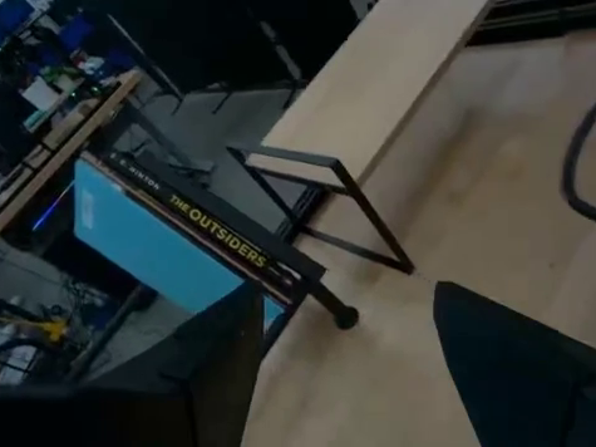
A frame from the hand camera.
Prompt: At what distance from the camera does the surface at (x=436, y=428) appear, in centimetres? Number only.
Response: 34.5

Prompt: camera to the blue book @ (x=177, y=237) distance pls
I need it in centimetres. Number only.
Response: 37.0

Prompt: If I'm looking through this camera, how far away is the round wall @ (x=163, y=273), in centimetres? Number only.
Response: Not in this picture.

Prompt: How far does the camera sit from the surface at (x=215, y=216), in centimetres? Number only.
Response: 36.7

